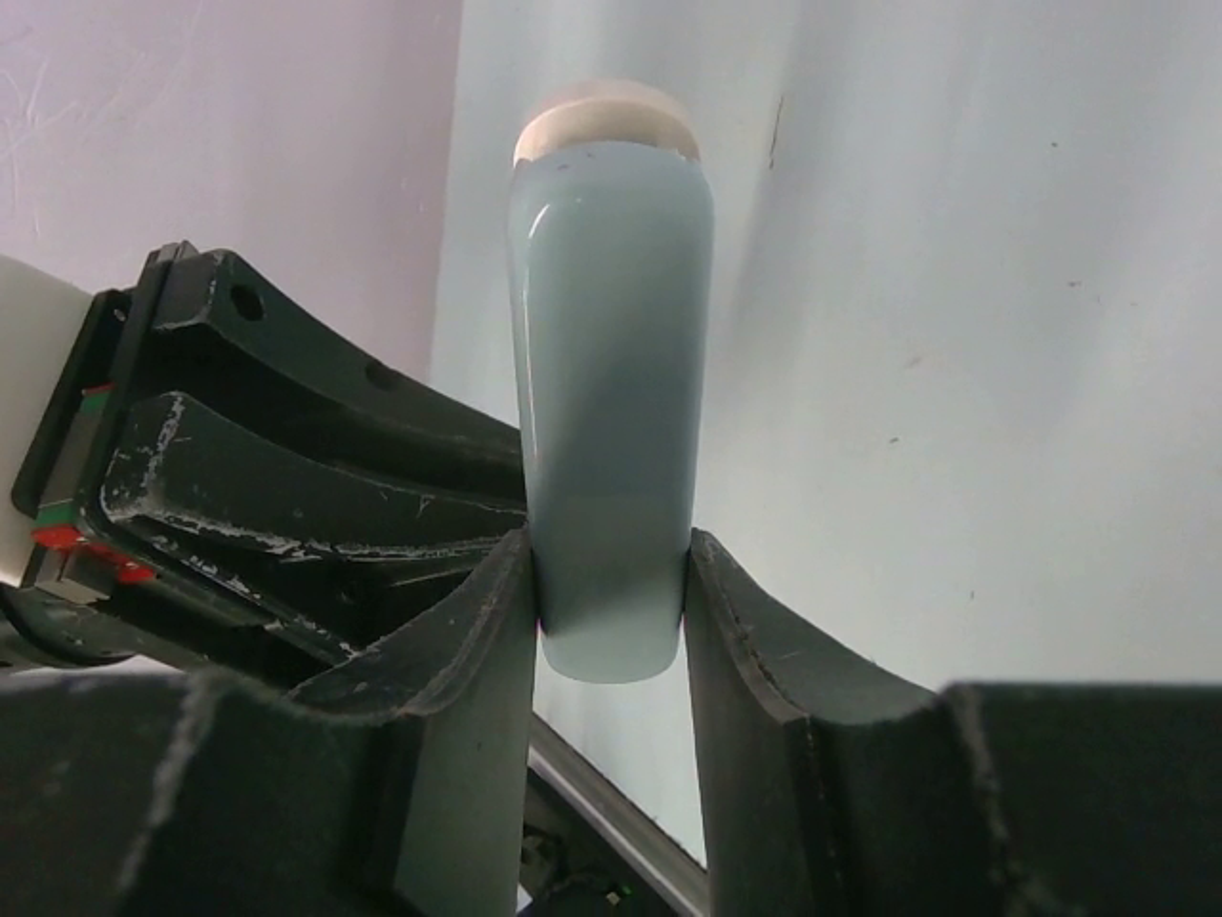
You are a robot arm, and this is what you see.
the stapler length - 4.1 inches.
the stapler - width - 1.1 inches.
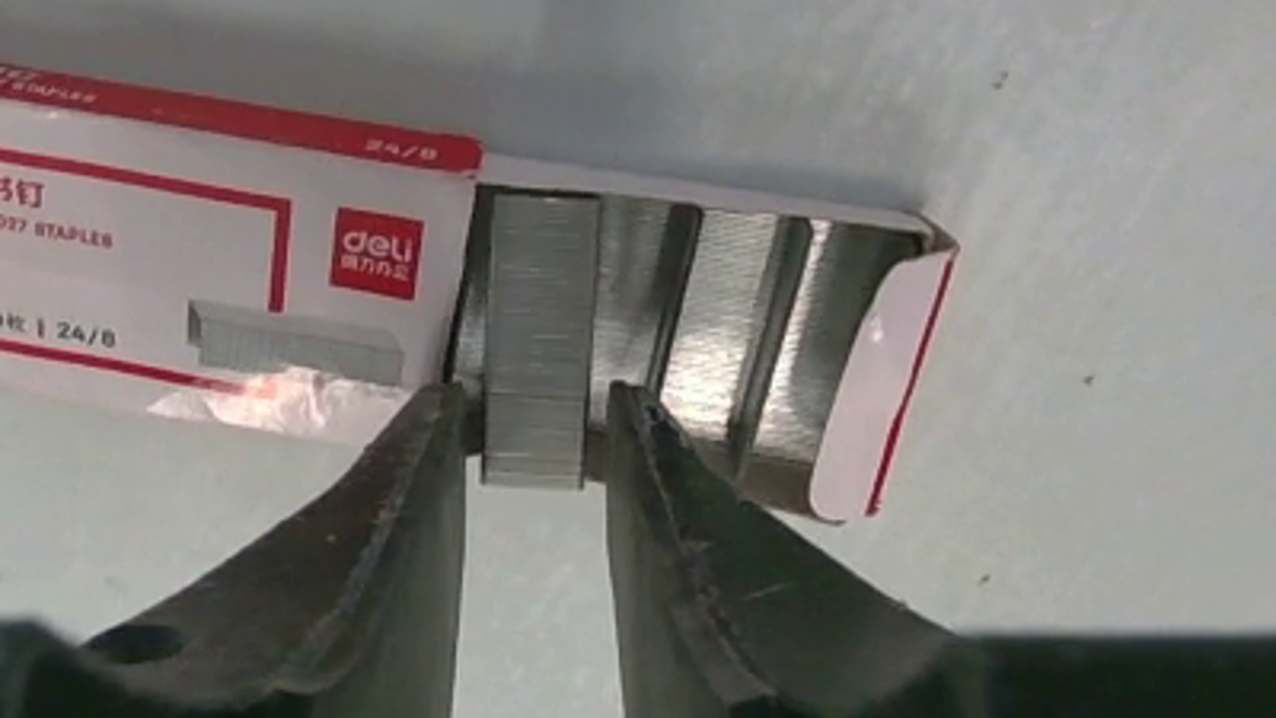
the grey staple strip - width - 0.5 inches.
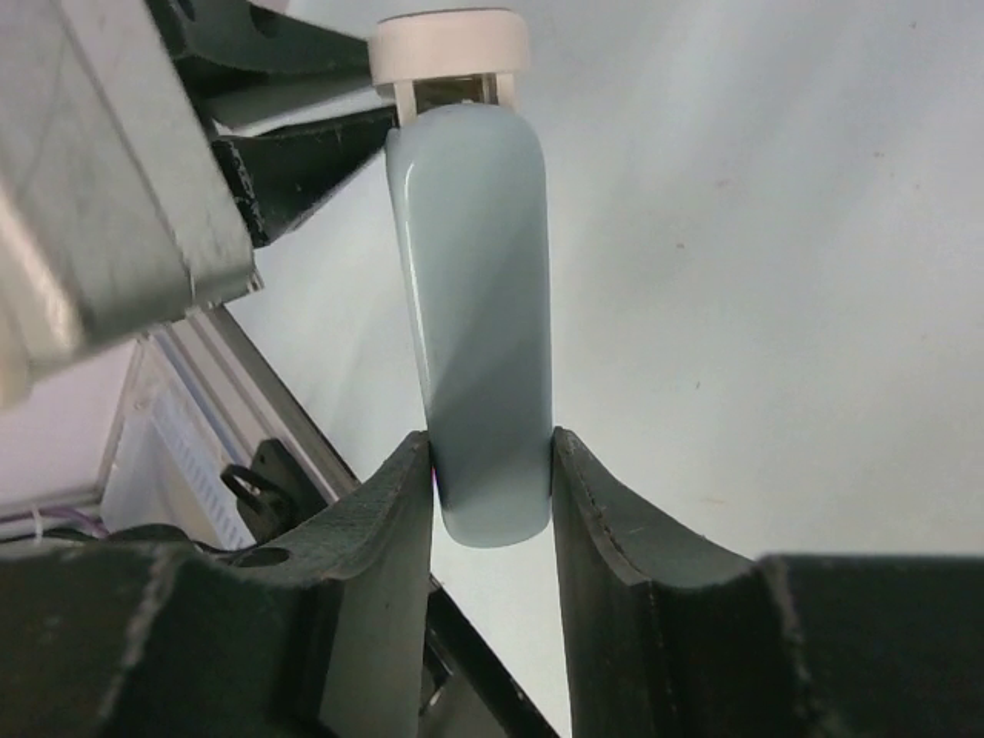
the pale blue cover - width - 1.1 inches.
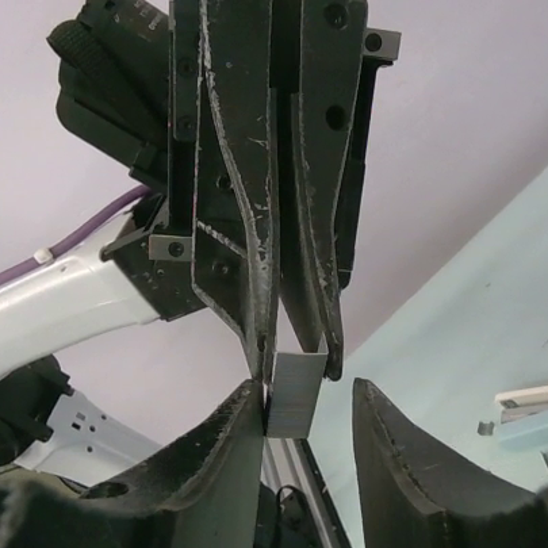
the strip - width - 0.5 inches.
